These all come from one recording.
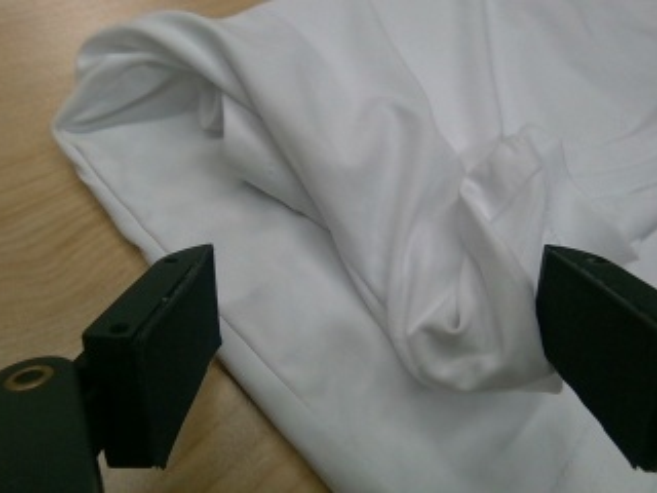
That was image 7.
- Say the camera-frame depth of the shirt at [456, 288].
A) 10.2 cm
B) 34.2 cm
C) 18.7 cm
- A
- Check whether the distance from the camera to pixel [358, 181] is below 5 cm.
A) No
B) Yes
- A
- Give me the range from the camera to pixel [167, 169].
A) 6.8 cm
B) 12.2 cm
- B
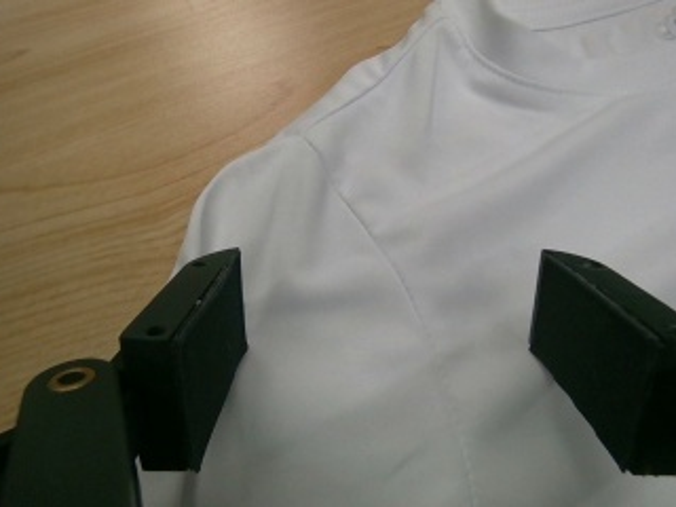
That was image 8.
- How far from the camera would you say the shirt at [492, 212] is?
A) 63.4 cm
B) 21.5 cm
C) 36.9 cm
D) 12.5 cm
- D
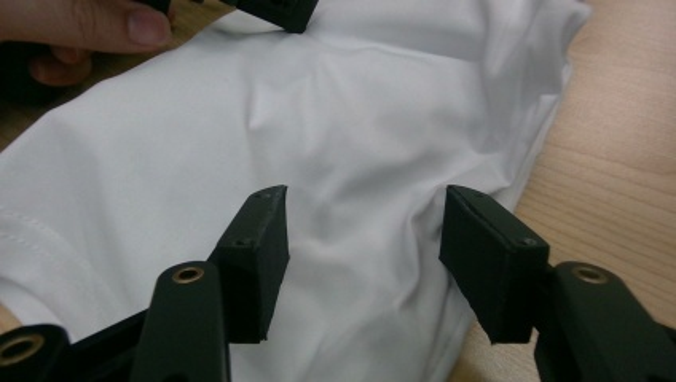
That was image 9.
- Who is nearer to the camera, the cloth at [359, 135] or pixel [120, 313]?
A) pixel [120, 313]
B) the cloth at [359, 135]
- A
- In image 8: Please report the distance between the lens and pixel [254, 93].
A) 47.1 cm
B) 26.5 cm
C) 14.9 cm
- C
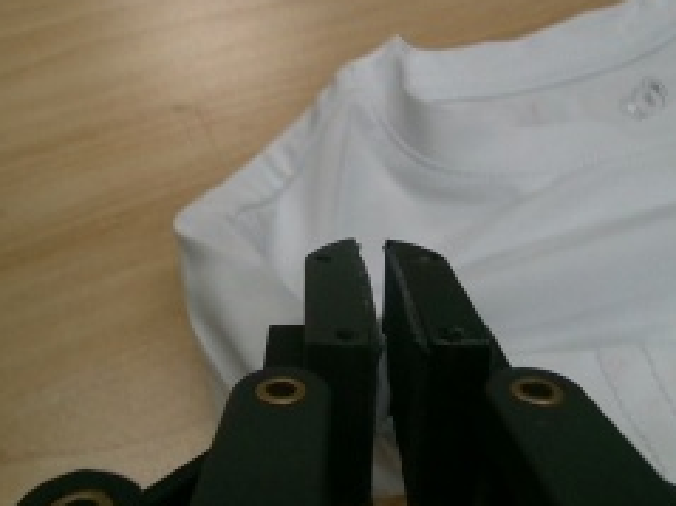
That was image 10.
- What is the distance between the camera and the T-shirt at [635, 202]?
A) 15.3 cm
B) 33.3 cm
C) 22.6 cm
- A
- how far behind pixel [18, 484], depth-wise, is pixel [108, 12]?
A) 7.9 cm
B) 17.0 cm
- A
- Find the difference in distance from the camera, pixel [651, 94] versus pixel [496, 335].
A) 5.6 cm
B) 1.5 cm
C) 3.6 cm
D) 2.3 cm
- A
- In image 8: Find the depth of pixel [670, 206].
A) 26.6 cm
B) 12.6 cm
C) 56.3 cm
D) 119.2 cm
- B
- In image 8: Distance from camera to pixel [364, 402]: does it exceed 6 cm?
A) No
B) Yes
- B
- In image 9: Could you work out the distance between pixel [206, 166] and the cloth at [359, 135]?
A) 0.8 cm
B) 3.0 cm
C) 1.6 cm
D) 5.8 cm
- D
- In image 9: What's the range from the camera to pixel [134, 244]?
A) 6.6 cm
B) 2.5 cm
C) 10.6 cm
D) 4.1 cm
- C
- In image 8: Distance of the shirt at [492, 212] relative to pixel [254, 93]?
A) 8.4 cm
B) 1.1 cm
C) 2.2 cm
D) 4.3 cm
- A
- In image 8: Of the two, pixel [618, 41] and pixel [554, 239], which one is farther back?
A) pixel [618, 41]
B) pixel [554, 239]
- A
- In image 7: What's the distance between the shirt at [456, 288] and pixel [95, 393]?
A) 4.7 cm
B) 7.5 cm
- B
